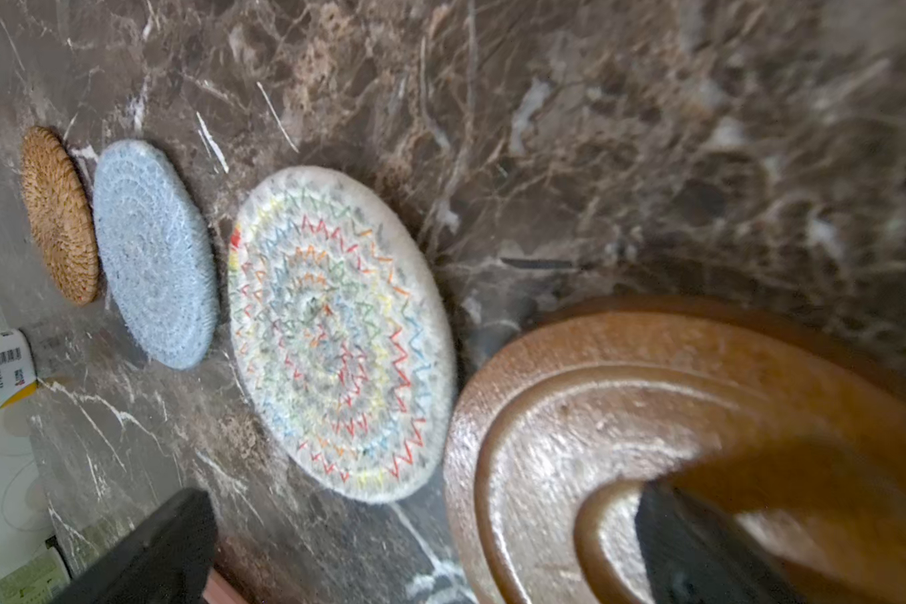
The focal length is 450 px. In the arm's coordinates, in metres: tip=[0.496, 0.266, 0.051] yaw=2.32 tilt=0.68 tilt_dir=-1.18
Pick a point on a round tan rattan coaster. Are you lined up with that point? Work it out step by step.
Round tan rattan coaster: pixel (60, 216)
Where the gripper would land if lowered vertically: (479, 448)
Gap right in the image: about -0.297 m
Gap up in the image: about 0.025 m
Image right, in the arm's axes = (cos(yaw), sin(yaw)) = (cos(2.32), sin(2.32)) = (-0.681, 0.732)
Image up, in the arm's axes = (-sin(yaw), cos(yaw)) = (-0.732, -0.681)
Move = gap right * image right + gap up * image up = -0.297 * (-0.681, 0.732) + 0.025 * (-0.732, -0.681) = (0.184, -0.234) m
New position = tip + move = (0.496, 0.266) + (0.184, -0.234) = (0.680, 0.032) m
Length of the move = sqrt(0.184^2 + (-0.234)^2) = 0.298 m
Lined up (within 0.02 m)? 0.298 >= 0.02, so no
